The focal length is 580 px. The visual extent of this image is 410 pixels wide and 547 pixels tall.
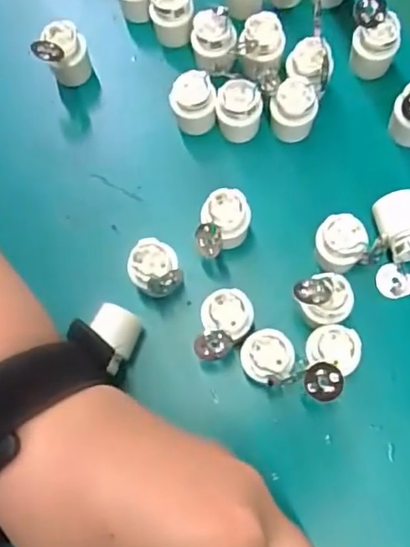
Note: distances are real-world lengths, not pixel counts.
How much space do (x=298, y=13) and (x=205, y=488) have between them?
0.251 meters

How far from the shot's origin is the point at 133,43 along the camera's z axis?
31.2 centimetres

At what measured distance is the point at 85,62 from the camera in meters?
0.291

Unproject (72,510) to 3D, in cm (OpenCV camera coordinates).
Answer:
(-4.0, 7.1, 17.3)

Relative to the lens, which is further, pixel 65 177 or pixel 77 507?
pixel 65 177

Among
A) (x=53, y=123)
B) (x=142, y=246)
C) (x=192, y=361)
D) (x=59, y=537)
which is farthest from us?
(x=53, y=123)

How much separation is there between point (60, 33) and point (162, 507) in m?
0.219

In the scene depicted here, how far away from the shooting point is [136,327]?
247 mm

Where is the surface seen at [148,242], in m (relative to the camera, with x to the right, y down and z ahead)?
(-0.024, -0.013, 0.245)

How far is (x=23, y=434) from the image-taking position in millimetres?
180

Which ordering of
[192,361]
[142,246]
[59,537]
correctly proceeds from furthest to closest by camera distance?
[192,361] > [142,246] > [59,537]

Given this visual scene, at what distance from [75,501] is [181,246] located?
0.130 m

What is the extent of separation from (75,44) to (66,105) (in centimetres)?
3.3

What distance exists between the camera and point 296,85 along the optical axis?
0.867 ft

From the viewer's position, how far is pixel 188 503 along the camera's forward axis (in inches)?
6.91

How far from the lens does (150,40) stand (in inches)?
12.18

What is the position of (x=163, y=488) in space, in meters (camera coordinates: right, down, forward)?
(-0.013, 0.067, 0.178)

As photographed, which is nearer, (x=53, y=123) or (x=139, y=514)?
(x=139, y=514)

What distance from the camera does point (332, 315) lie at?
0.775 feet

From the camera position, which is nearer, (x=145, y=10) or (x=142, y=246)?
(x=142, y=246)

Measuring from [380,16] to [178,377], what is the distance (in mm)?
192

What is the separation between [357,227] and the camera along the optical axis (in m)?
0.248
